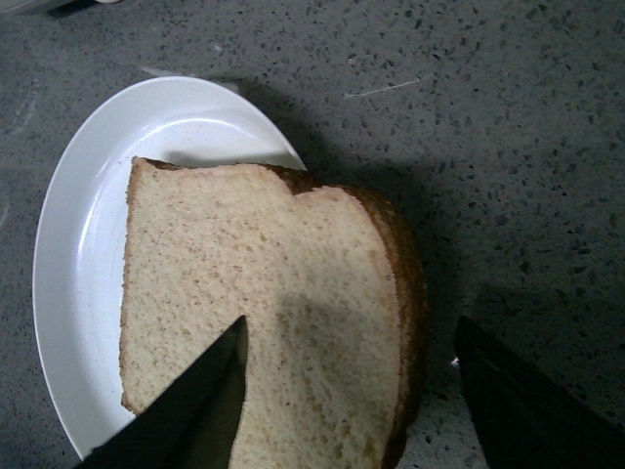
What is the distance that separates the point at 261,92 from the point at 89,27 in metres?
0.138

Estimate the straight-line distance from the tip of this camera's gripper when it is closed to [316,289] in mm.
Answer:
12

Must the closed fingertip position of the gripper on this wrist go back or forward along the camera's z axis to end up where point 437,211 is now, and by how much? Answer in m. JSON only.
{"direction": "forward", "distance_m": 0.020}

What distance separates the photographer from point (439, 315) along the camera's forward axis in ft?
0.393

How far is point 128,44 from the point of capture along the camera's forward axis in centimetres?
20.1

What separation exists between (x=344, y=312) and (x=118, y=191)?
151mm

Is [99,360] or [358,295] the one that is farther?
[99,360]

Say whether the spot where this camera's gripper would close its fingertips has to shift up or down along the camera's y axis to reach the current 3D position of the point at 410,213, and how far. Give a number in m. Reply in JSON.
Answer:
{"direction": "up", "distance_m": 0.031}

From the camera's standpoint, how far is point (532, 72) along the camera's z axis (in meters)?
0.108

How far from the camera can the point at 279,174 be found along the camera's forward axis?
109 mm

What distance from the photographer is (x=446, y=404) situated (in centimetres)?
11.9

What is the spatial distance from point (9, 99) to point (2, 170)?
5.0 cm

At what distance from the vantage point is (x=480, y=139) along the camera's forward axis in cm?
11.5

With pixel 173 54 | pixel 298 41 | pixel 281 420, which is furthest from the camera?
pixel 173 54

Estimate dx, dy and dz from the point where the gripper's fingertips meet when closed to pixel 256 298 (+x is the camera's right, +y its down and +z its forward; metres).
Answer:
(-0.025, -0.004, 0.018)

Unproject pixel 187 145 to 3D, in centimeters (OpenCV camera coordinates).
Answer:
(-5.5, -4.1, 16.8)

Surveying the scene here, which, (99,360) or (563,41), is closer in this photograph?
(563,41)

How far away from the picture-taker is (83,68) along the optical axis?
0.728ft

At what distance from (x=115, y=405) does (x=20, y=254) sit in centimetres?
13.7

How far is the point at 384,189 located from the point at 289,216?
40 mm

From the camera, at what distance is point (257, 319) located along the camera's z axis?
119 mm

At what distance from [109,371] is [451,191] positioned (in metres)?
0.187

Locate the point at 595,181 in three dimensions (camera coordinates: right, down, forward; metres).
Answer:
(0.074, -0.015, 0.101)

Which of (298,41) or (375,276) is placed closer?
(375,276)

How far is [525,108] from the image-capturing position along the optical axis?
109 mm

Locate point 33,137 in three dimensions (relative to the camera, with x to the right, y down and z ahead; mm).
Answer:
(-182, -66, 250)

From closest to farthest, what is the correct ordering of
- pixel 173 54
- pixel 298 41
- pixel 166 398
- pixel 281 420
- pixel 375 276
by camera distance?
pixel 166 398 → pixel 375 276 → pixel 281 420 → pixel 298 41 → pixel 173 54
